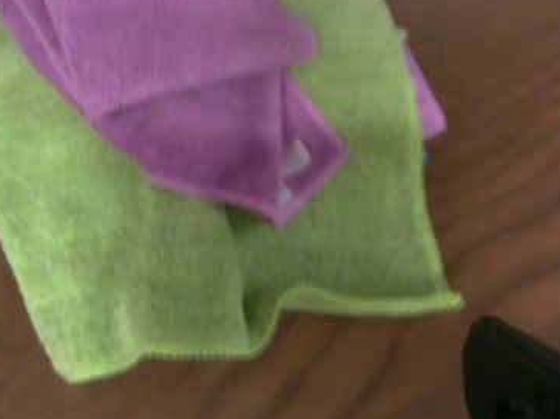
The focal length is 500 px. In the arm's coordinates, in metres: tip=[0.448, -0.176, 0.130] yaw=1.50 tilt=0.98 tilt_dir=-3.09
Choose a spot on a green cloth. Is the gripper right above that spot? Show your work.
Green cloth: pixel (161, 276)
Where the gripper would land: (281, 415)
Offset right in the picture ≈ -0.039 m
Offset up in the picture ≈ 0.045 m
Picture right, in the arm's axes = (cos(yaw), sin(yaw)) = (cos(1.50), sin(1.50)) = (0.071, 0.997)
Picture up, in the arm's axes = (-sin(yaw), cos(yaw)) = (-0.997, 0.071)
Move = offset right × picture right + offset up × picture up = -0.039 × (0.071, 0.997) + 0.045 × (-0.997, 0.071) = (-0.048, -0.036) m
Target = tip + move = (0.448, -0.176) + (-0.048, -0.036) = (0.400, -0.212) m
Length of the move = √((-0.048)² + (-0.036)²) = 0.060 m
Lined up (within 0.02 m)? 0.060 ≥ 0.02, so no
